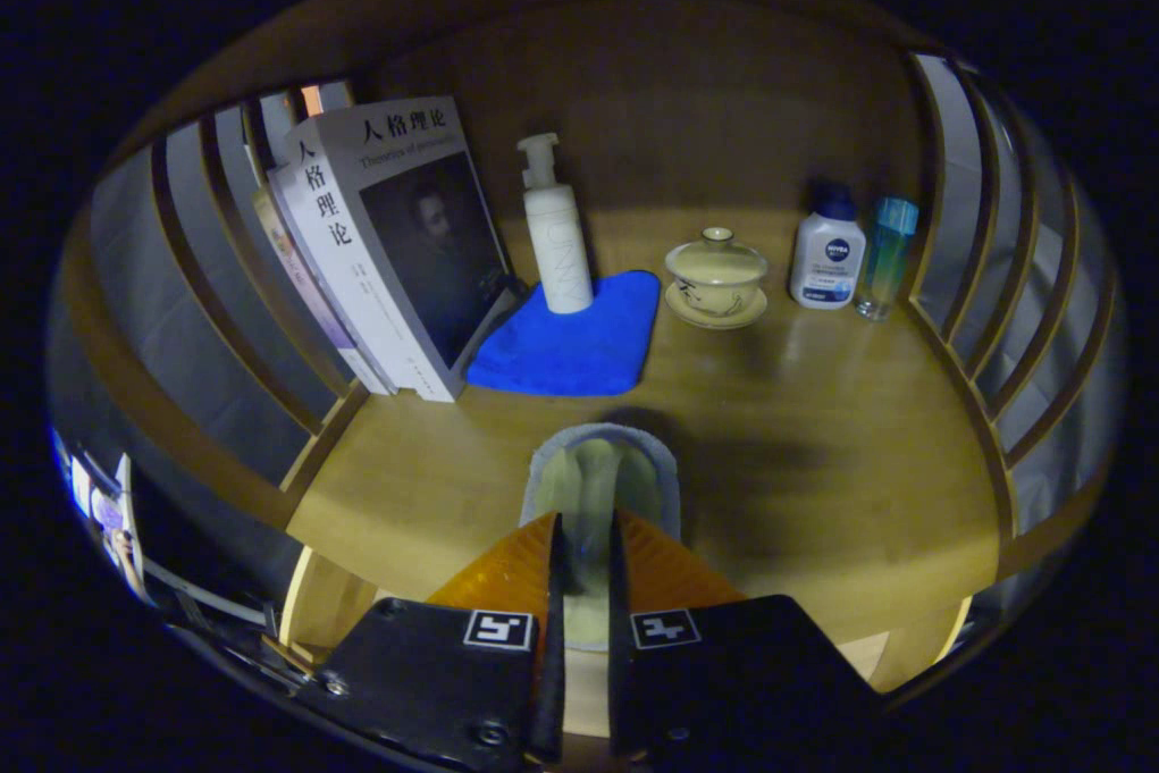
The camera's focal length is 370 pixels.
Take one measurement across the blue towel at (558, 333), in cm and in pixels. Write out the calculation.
Physical span ≈ 12.2 cm
Edge pixels: (493, 333), (649, 333)
Span in the image = 649 - 493 = 156 px
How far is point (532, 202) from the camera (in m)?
0.24
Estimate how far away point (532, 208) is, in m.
0.25
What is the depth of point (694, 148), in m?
0.22
